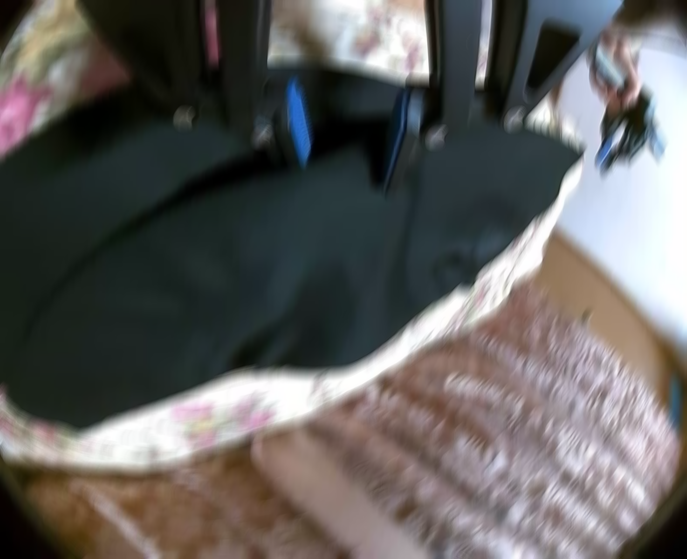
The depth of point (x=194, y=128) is 9 cm.
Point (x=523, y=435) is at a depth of 43 cm.
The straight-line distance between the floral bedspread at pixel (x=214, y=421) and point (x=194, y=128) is 35 cm.
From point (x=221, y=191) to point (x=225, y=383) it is 22 cm.
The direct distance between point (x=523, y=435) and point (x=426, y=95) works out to 73 cm.
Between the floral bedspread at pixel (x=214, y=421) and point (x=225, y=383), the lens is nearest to point (x=225, y=383).
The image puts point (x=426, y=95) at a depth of 6 cm.
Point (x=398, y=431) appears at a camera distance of 48 cm.
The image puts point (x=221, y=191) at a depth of 10 cm.
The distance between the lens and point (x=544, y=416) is 45 cm.
